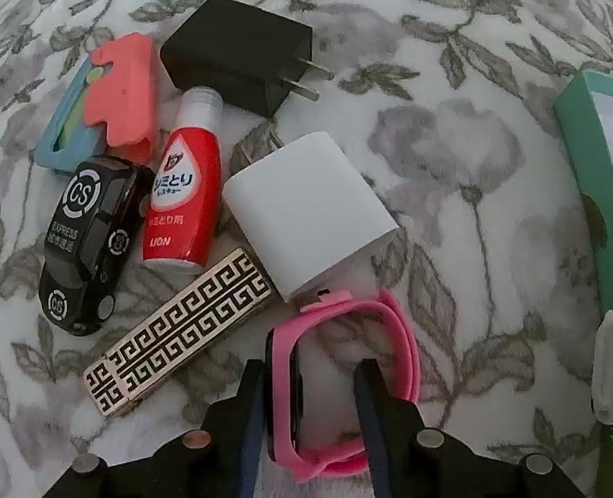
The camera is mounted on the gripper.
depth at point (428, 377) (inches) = 4.6
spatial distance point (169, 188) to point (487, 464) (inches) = 4.8
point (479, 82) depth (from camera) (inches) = 5.7
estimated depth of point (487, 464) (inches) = 2.6
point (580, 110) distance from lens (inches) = 4.6
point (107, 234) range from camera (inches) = 4.6
